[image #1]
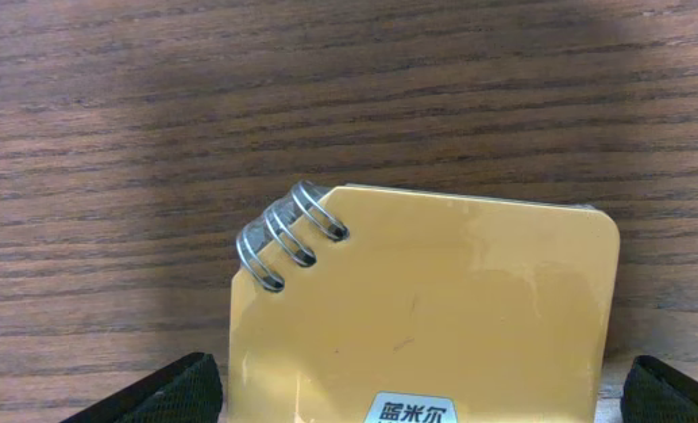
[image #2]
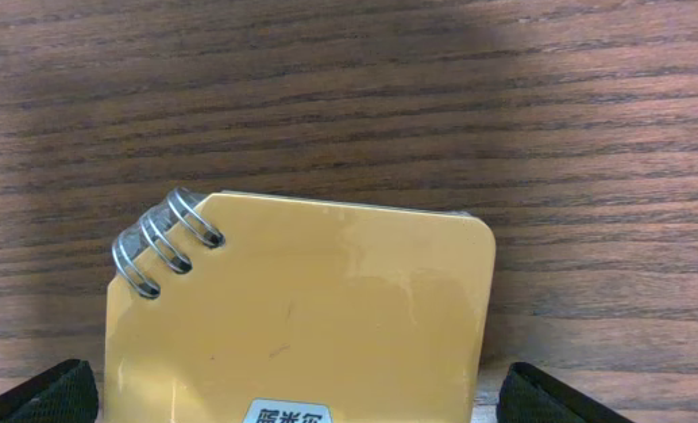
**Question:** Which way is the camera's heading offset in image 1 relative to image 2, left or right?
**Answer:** Left.

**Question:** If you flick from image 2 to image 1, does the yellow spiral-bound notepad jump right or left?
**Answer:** Right.

